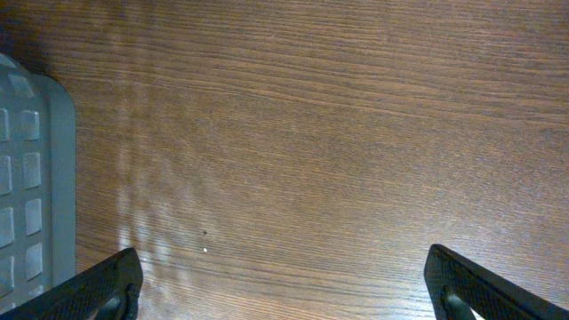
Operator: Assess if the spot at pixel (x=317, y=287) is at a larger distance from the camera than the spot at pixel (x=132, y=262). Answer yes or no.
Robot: Yes.
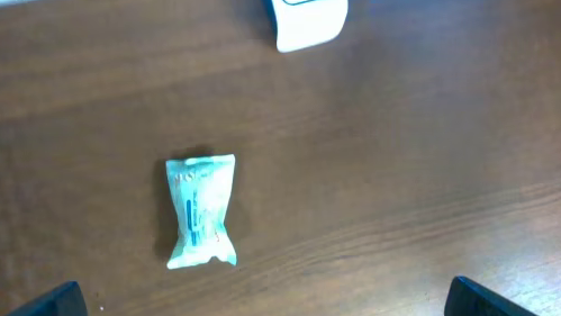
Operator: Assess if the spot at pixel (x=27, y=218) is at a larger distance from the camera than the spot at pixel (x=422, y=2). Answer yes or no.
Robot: No.
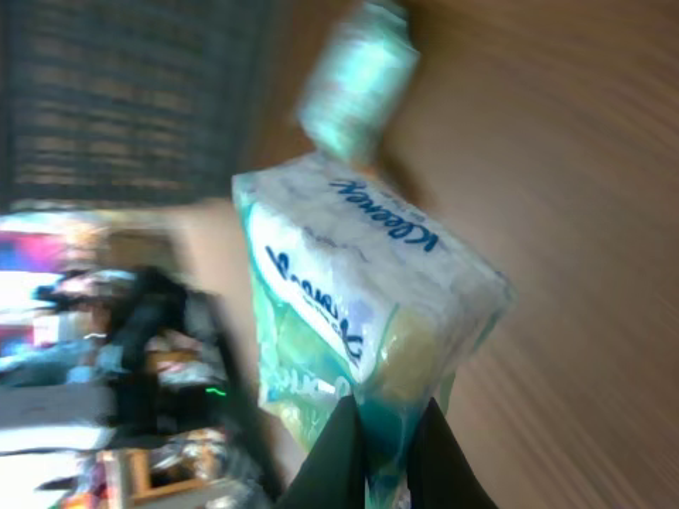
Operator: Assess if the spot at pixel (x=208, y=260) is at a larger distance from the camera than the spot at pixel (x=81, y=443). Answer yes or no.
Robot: Yes.
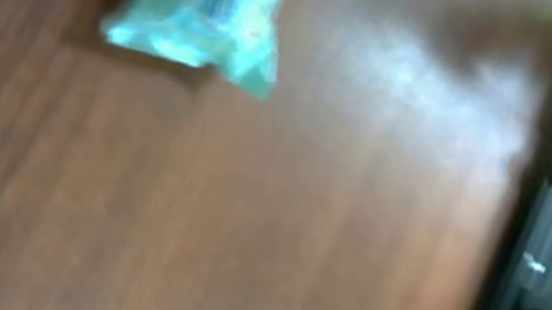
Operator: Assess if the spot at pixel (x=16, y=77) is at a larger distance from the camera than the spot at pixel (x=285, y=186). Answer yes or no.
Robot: No.
